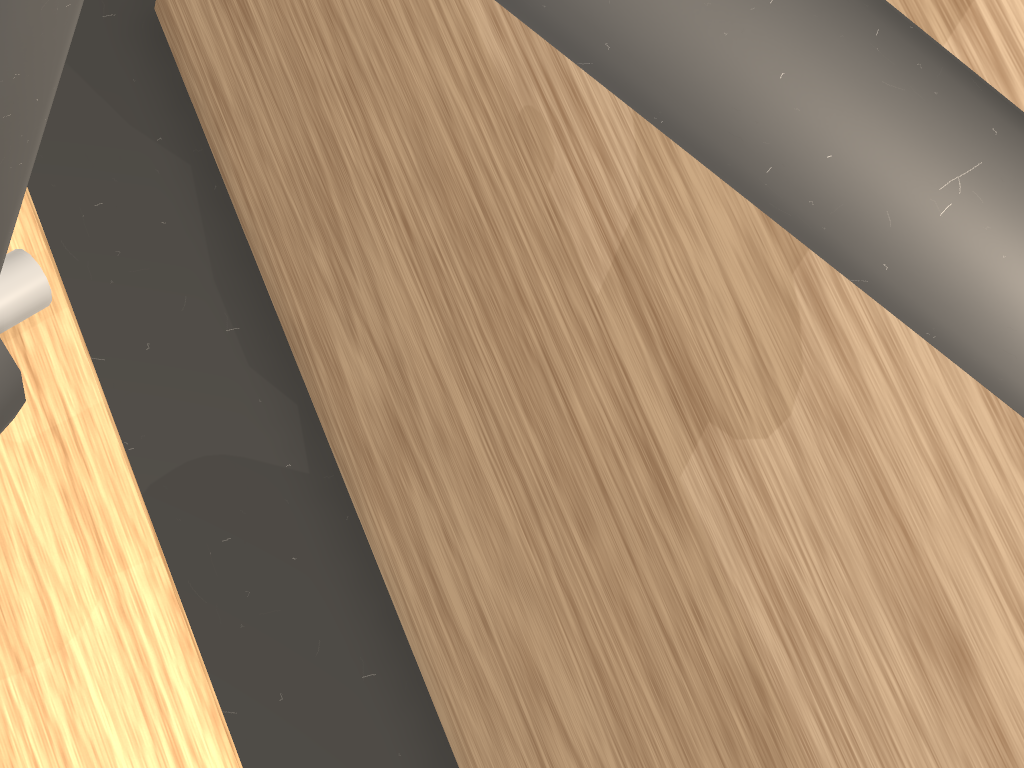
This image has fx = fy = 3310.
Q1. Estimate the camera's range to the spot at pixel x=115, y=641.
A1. 1.30 meters

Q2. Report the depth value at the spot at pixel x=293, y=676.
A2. 2.01 meters

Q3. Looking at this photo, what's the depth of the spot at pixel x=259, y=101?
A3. 2.07 meters

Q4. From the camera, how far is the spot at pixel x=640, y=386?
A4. 1.61 meters

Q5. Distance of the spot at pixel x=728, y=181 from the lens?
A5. 0.79 meters

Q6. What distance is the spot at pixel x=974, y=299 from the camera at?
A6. 0.78 meters

